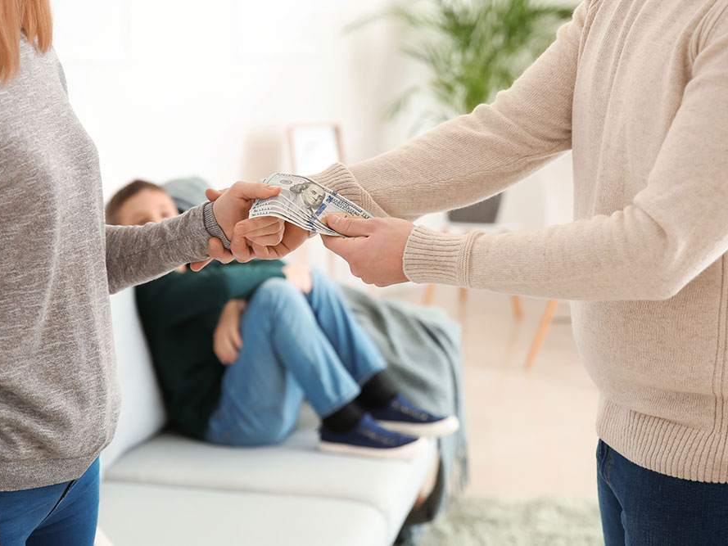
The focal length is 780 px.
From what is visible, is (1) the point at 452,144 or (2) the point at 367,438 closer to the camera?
(1) the point at 452,144

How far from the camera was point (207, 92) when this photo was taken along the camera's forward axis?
301 cm

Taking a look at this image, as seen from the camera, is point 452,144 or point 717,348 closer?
point 717,348

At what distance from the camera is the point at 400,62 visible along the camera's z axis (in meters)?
4.76

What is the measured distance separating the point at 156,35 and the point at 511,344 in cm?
239

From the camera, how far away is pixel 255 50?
330 centimetres

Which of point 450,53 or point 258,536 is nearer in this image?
point 258,536

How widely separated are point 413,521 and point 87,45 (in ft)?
5.50

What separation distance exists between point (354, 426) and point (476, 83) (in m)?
2.77

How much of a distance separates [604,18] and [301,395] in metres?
1.42

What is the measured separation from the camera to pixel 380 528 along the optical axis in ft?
5.67

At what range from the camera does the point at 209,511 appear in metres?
1.72

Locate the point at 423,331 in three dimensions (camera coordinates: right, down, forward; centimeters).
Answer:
(19, 19, 248)

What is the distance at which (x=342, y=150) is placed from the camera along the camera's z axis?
152 inches

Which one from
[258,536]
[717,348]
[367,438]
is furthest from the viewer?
[367,438]

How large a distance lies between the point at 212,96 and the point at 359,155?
1.53m

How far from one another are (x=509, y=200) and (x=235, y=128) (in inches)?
96.1

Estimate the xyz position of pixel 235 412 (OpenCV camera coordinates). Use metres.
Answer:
(-0.33, 0.36, 2.02)

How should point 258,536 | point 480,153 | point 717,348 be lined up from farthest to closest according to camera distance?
1. point 258,536
2. point 480,153
3. point 717,348

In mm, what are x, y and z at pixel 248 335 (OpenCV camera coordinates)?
(-306, 165, 2086)

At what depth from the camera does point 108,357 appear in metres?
1.01

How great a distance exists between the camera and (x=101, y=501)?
70.2 inches

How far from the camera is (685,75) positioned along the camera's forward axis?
0.83 m
